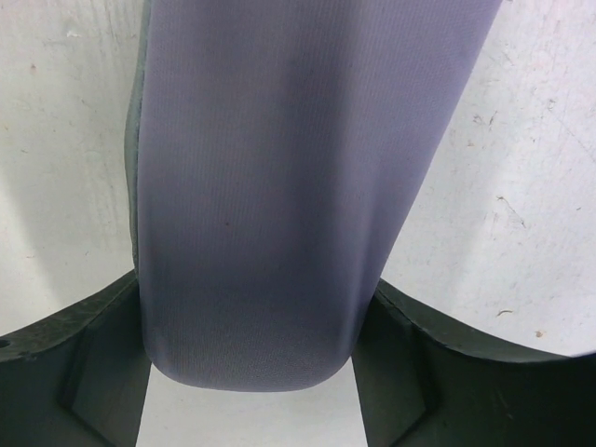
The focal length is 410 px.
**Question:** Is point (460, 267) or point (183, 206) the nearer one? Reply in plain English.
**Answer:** Comparing point (460, 267) and point (183, 206), the smaller distance from the camera belongs to point (183, 206).

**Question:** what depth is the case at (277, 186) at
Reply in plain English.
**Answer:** The camera sees the case at (277, 186) at a depth of 9.2 cm.

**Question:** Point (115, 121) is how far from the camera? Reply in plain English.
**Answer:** The depth of point (115, 121) is 12.2 cm.

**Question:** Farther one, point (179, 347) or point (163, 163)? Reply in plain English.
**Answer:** Between point (179, 347) and point (163, 163), the greater distance from the camera belongs to point (179, 347).

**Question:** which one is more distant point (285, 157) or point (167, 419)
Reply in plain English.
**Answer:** For point (285, 157) versus point (167, 419), the deeper object is point (167, 419).

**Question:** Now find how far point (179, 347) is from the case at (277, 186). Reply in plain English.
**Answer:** The direct distance between the case at (277, 186) and point (179, 347) works out to 5.4 cm.

